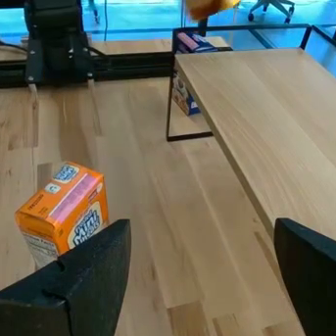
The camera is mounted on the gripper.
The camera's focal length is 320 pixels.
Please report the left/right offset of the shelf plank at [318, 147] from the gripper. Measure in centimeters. 12.8 centimeters right.
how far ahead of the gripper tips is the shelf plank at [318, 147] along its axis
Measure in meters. Roughly 0.204 meters.
